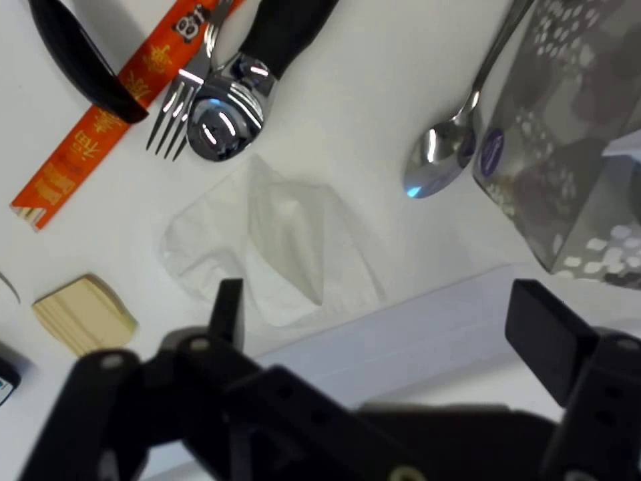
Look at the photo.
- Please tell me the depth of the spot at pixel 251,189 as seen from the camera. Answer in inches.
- 13.4 in
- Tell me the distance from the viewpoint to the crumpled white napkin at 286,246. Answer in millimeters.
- 363 mm
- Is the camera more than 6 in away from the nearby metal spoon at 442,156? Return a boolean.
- True
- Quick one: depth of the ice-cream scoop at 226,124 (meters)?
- 0.295 m
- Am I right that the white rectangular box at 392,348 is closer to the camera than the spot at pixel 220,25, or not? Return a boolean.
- False
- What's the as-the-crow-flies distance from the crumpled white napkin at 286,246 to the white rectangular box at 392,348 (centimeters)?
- 11.3 cm
